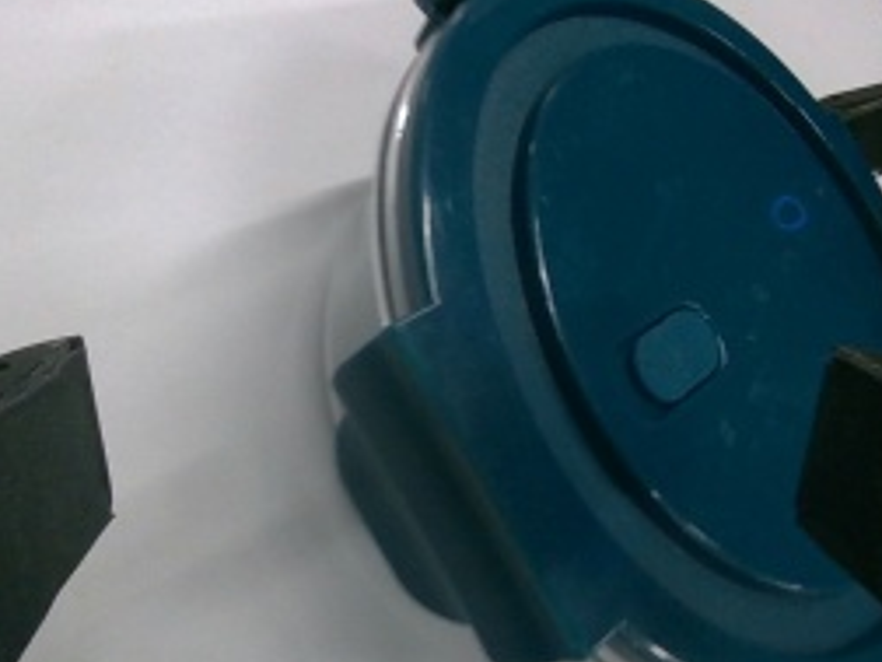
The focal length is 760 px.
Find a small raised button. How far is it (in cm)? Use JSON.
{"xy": [677, 352], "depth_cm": 12.2}
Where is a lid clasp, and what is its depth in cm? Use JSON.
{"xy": [432, 481], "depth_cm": 10.4}
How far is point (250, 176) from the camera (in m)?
0.176
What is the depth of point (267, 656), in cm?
14.5
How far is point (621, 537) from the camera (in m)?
0.106
